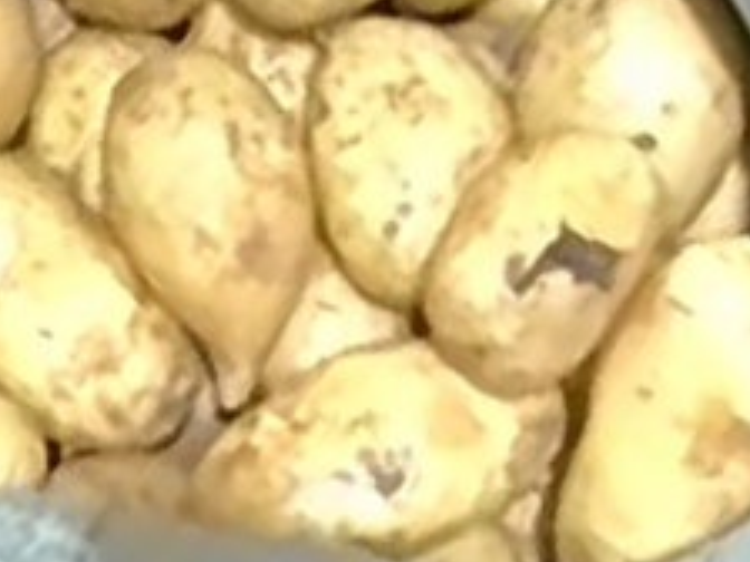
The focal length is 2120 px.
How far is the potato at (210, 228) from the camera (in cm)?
50.7
